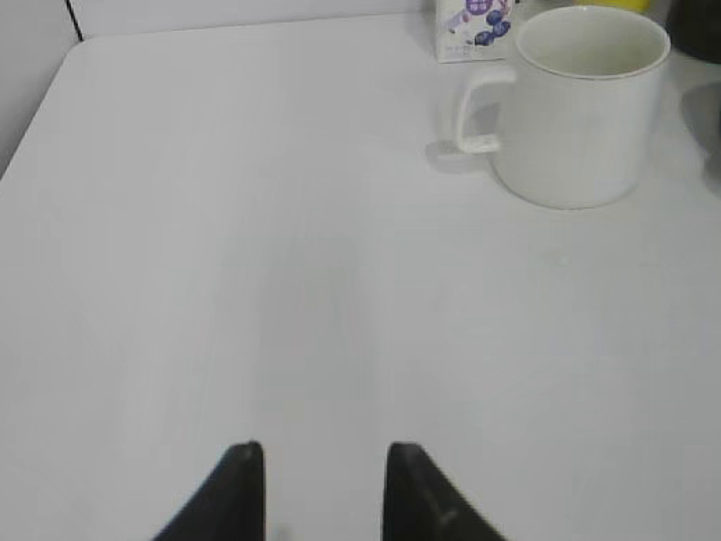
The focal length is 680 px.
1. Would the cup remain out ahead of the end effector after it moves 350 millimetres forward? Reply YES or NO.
NO
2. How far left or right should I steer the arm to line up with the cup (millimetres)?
137 right
